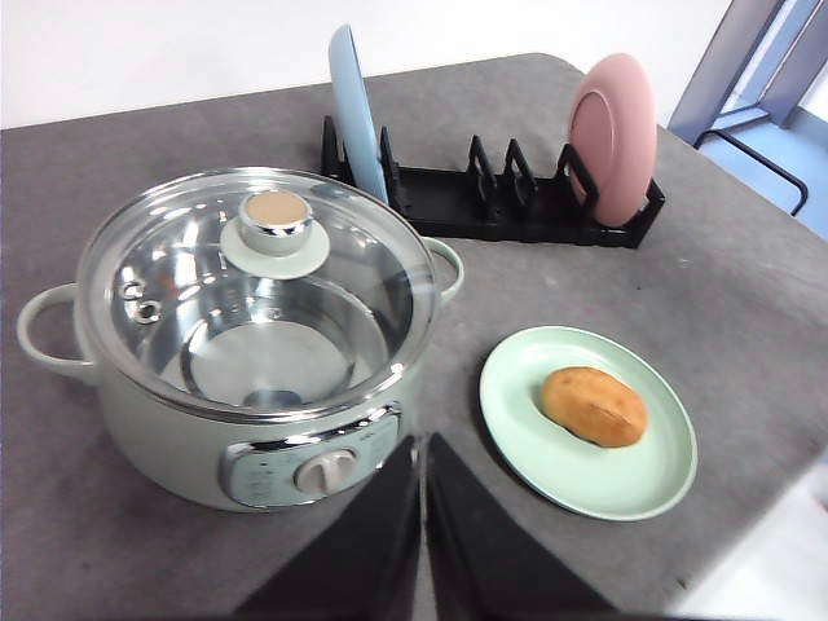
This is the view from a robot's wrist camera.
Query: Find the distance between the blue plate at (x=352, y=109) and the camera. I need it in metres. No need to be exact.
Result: The depth is 0.55 meters.
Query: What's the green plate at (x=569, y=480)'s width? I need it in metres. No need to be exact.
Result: Just about 0.21 meters.
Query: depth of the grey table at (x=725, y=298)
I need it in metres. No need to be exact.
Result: The grey table sits about 0.74 meters away.
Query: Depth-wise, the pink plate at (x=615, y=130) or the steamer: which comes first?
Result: The steamer is closest.
